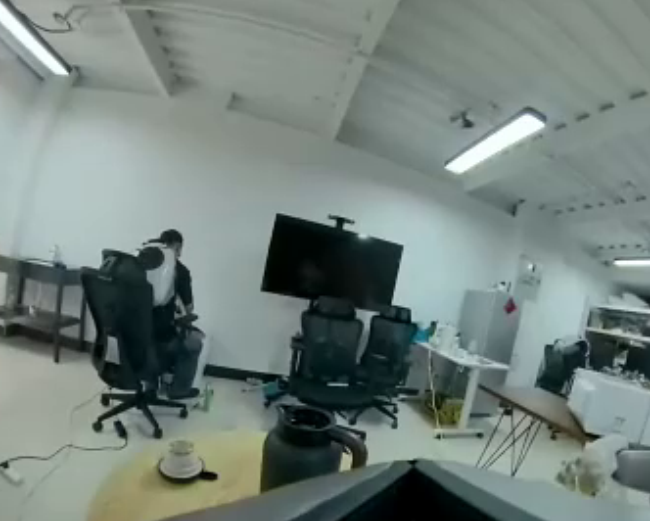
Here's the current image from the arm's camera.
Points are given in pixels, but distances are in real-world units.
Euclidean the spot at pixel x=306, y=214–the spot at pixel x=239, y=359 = 5.4ft.
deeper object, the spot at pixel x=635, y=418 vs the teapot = The spot at pixel x=635, y=418.
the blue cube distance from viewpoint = No blue cube visible.
